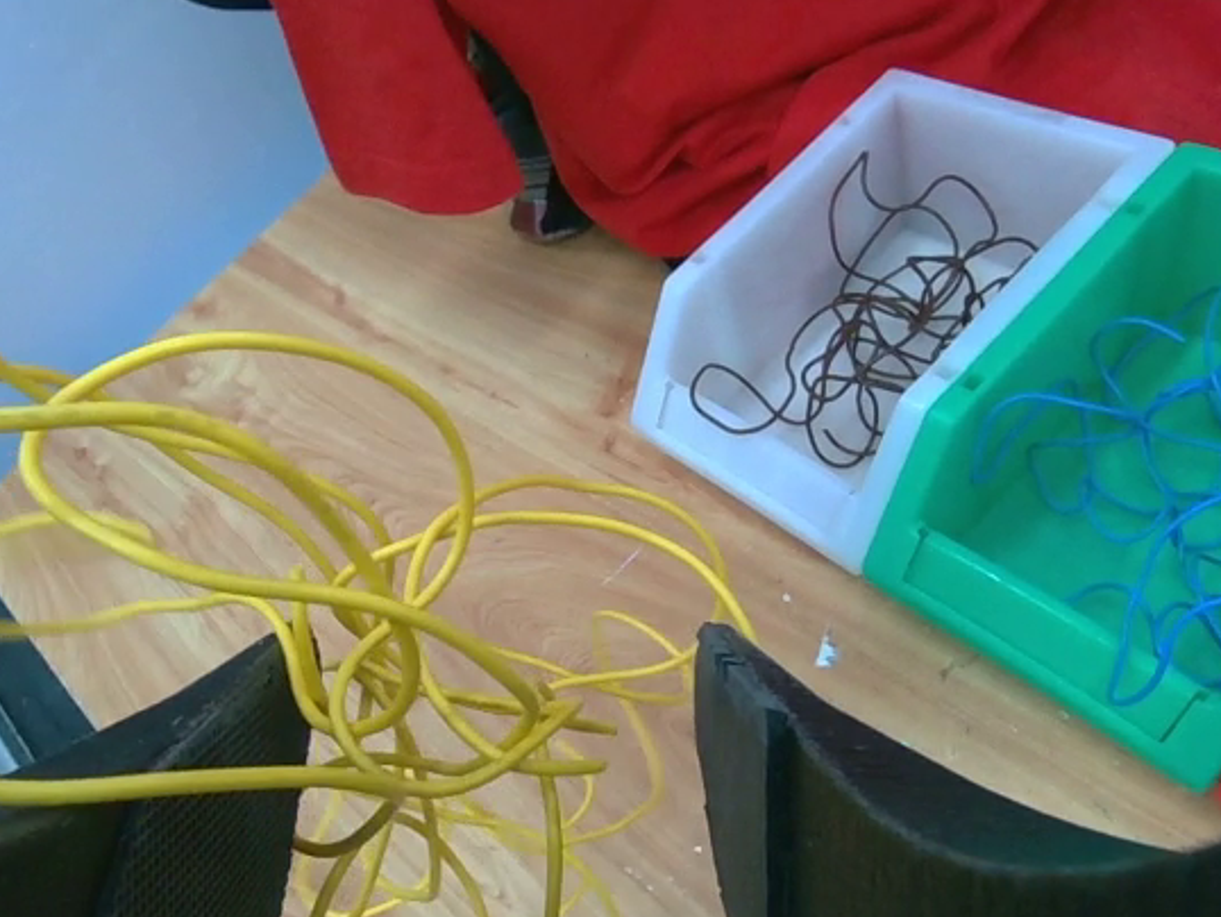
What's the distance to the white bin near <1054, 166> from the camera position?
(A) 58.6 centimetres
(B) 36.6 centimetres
B
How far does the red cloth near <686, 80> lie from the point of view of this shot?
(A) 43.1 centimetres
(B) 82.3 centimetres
A
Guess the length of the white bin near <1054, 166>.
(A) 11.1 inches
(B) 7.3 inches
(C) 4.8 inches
B
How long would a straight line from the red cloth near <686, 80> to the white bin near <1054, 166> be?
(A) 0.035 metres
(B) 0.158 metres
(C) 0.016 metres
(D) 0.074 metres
B
